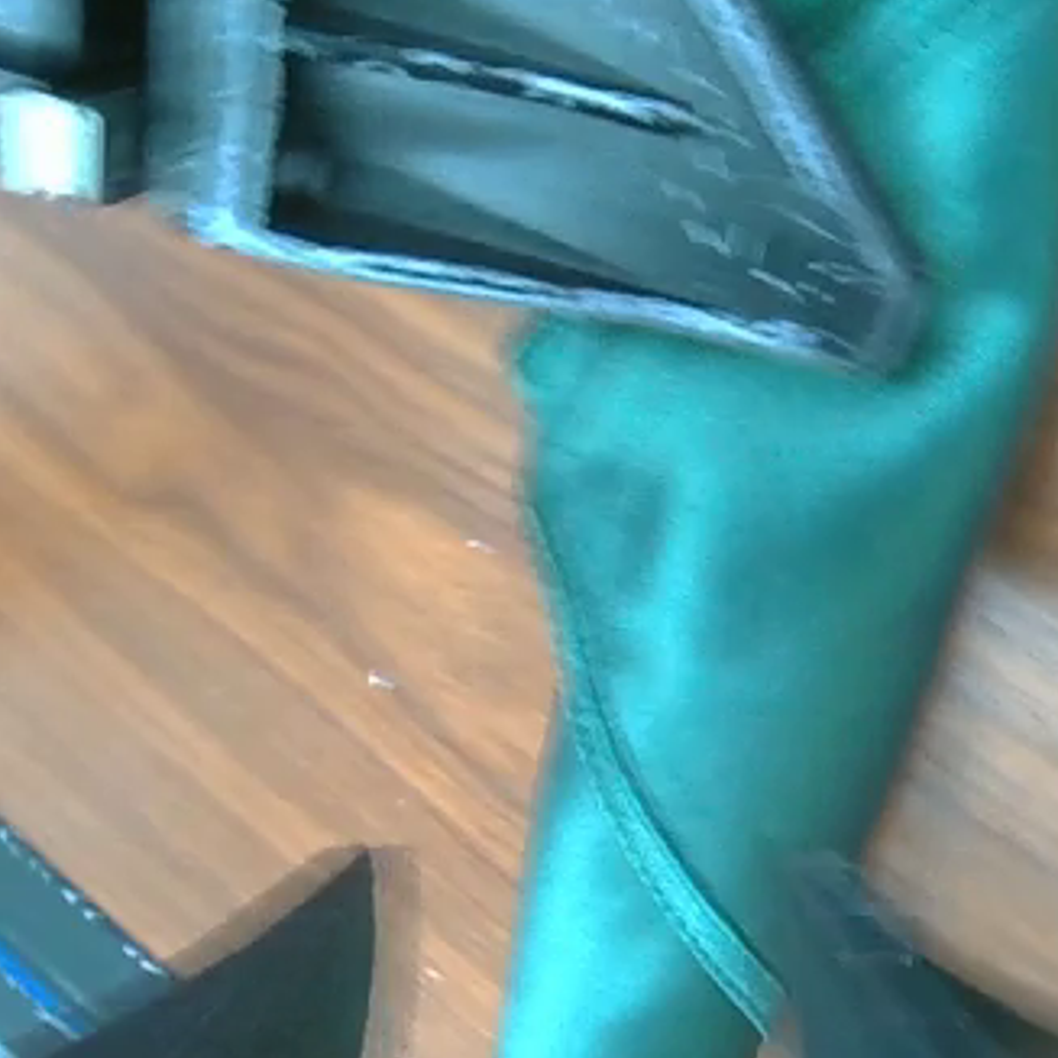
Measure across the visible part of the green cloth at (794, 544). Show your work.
Actual size: about 6.5 cm
Edges: (536, 444), (949, 604)
Apparent size = sqrt((949 - 536)^2 + (604 - 444)^2) = 443 px
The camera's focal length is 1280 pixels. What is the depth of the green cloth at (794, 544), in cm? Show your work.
Depth = focal length * actual size / apparent size = 1280 * 6.5 / 443 = 18.8 cm
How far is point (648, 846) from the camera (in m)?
0.19
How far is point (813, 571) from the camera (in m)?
0.17
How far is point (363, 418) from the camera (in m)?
0.24
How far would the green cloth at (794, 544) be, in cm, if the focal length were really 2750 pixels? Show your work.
Depth = focal length * actual size / apparent size = 2750 * 6.5 / 443 = 40.3 cm
